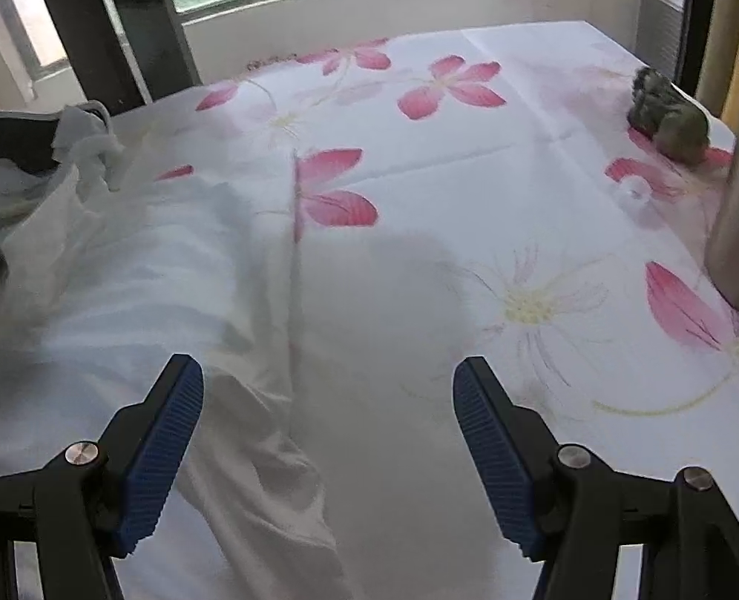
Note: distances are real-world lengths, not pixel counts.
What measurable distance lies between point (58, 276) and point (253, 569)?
0.673 ft

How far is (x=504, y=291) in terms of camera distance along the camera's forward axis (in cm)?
19.2

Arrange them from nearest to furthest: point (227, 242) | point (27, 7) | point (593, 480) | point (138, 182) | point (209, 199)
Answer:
point (593, 480)
point (227, 242)
point (209, 199)
point (138, 182)
point (27, 7)

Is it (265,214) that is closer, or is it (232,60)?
(265,214)

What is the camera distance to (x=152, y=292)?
21.9cm

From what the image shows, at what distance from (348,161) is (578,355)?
178 mm

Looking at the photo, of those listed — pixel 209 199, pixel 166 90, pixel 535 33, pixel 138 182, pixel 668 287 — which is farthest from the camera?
pixel 166 90

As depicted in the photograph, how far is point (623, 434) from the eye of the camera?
0.464 feet

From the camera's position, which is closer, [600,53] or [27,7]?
[600,53]

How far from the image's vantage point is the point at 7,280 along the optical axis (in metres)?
0.183

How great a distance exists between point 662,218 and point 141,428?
236 millimetres

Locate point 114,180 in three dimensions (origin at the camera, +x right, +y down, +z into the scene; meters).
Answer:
(-0.203, -0.092, 0.316)

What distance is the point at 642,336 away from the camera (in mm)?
163

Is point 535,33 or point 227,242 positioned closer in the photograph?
point 227,242

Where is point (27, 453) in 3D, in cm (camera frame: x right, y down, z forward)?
(-16.3, 8.1, 16.7)

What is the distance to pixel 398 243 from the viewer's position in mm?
220

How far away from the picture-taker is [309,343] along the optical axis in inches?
7.47

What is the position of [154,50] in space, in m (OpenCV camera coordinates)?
(-0.237, -0.274, 0.412)

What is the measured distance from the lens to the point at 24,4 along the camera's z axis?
1.212m

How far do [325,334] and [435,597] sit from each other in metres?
0.114

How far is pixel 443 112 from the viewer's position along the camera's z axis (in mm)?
290

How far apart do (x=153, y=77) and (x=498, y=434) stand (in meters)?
0.518

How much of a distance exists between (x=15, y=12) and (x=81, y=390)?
83.66 inches
